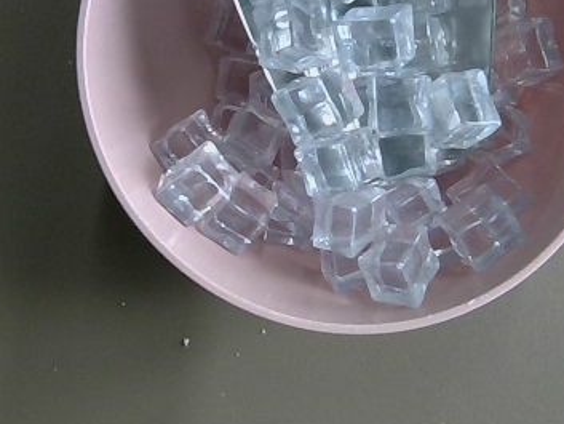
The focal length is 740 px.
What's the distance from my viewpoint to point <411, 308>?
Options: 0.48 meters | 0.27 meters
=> 0.27 meters
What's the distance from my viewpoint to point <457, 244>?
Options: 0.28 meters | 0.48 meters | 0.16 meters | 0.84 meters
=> 0.28 meters
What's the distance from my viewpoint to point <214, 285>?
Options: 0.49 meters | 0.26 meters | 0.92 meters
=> 0.26 meters
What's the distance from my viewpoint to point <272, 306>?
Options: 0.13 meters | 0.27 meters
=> 0.27 meters
